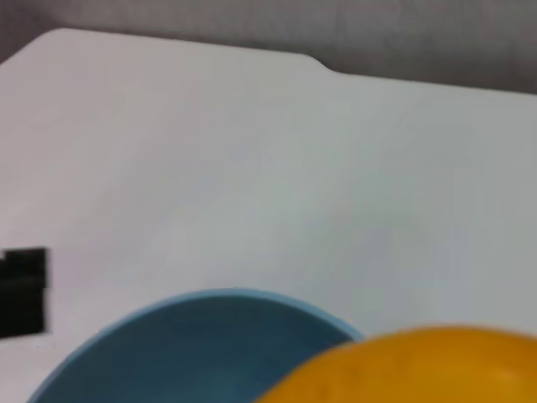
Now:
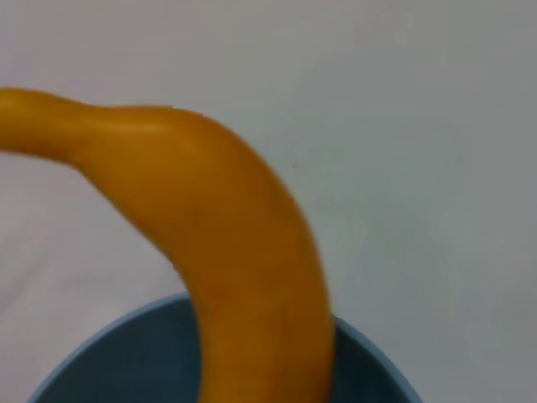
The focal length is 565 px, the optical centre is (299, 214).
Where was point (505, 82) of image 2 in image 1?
[504, 196]
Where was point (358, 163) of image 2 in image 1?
[385, 266]
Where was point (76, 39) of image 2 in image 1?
[126, 158]
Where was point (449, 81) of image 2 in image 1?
[457, 195]
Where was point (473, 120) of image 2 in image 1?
[481, 228]
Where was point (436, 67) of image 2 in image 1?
[444, 183]
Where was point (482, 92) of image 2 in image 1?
[485, 204]
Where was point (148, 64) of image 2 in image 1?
[192, 181]
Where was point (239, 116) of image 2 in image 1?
[277, 225]
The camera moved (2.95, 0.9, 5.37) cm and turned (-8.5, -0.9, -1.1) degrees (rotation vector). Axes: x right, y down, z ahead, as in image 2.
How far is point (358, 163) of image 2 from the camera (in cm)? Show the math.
In image 1: (385, 266)
Lens distortion: small
Corrected for the turn = (385, 266) rotated by (8.5, 0.9, 1.1) degrees = (394, 184)
Disparity in x = 394 − 358 = 36 px
Pixels from centre = 394 − 299 = 95 px
Depth = (focal length × move right − pixels from centre × move ahead) ÷ disparity = (565 × 2.95 − 95 × 5.37) ÷ 36 = (1666.75 − 510.15) ÷ 36 = 1156.6 ÷ 36 = 32.1 cm
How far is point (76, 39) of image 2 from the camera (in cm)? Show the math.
In image 1: (126, 158)
Lens distortion: small
Corrected for the turn = (126, 158) rotated by (8.5, 0.9, 1.1) degrees = (133, 69)
Disparity in x = 133 − 76 = 57 px
Pixels from centre = 133 − 299 = -166 px
Depth = (focal length × move right − pixels from centre × move ahead) ÷ disparity = (565 × 2.95 − (-166) × 5.37) ÷ 57 = (1666.75 − (-891.42)) ÷ 57 = 2558.17 ÷ 57 = 44.9 cm
